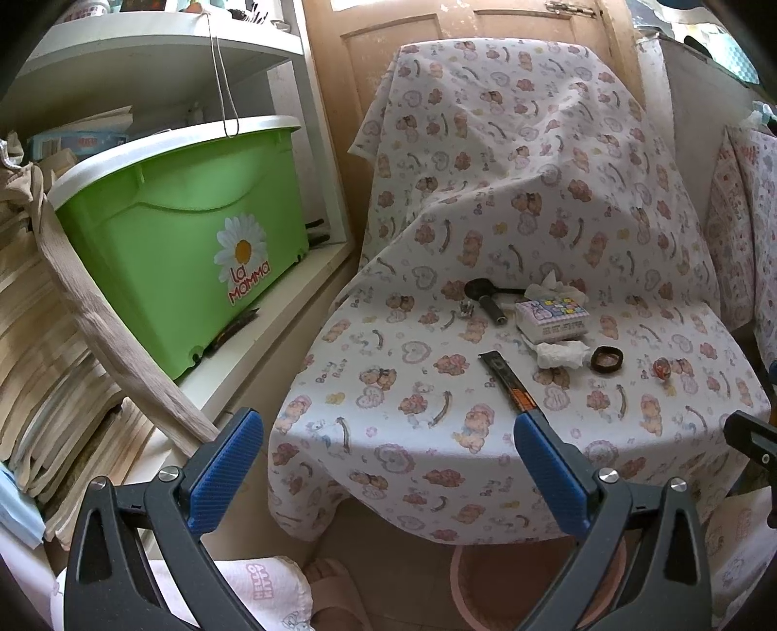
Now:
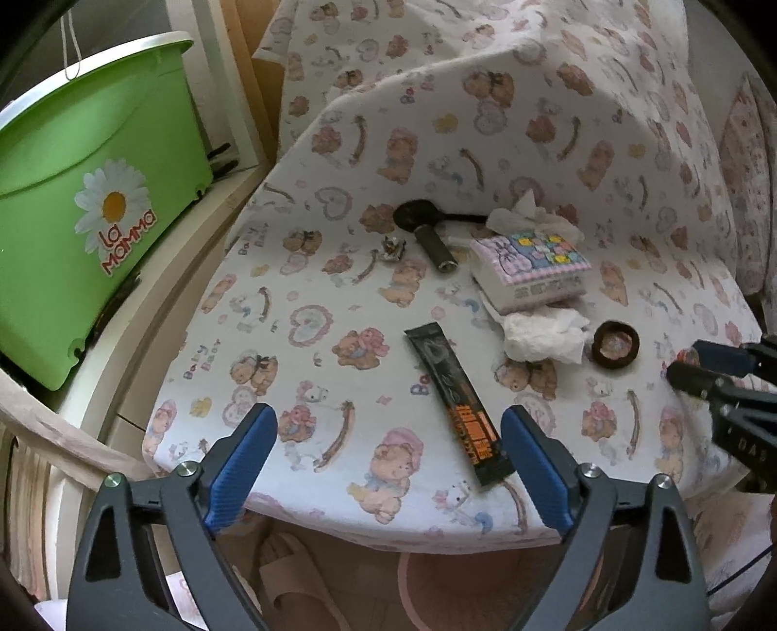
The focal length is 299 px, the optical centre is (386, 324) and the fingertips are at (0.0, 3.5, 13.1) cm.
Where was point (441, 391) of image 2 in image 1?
[503, 383]
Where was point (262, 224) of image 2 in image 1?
[368, 287]
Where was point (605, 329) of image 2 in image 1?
[600, 351]
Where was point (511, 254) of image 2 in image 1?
[540, 309]
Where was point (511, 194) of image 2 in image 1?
[540, 274]
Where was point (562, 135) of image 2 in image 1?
[572, 231]
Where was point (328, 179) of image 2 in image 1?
[423, 261]
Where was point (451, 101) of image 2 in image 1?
[504, 213]
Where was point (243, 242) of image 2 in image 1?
[354, 299]
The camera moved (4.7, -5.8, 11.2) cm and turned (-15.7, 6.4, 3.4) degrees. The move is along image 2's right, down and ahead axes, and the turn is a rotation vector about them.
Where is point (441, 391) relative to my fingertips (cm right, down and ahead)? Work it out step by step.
Same point in image 1: (503, 383)
Lens distortion: small
With the camera's turn undone = (503, 383) rotated by (15.7, -6.4, -3.4) degrees = (465, 294)
Parallax in y = 294 - 391 = -97 px
Pixels from centre = 294 - 324 = -30 px
Depth = (focal length · move down - pixels from centre · move ahead) / parallax = (299 · (-5.8) - (-30) · 11.2) / (-97) = (-1734.2 - (-336)) / (-97) = -1398.2 / (-97) = 14.4 cm
Right of the camera = (x - centre x) · depth / focal length = (441 - 386) · 14.4 / 299 = 2.6 cm
Down from the camera = (y - centre y) · depth / focal length = (391 - 324) · 14.4 / 299 = 3.2 cm
From the fingertips = (right, down, depth) - fingertips = (2.6, 3.2, 14.4) - (0.0, 3.5, 13.1) = (2.6, -0.3, 1.3) cm
Between the fingers? maybe
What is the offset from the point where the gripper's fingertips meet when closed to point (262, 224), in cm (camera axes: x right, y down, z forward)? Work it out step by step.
Same point in image 1: (368, 287)
Lens distortion: too large to triangulate
Depth ≈ 26.2 cm
Right of the camera ≈ -12.1 cm
Down from the camera ≈ -9.7 cm
From the fingertips = (right, down, depth) - fingertips = (-12.1, -9.7, 26.2) - (0.0, 3.5, 13.1) = (-12.1, -13.2, 13.1) cm
Between the fingers? no
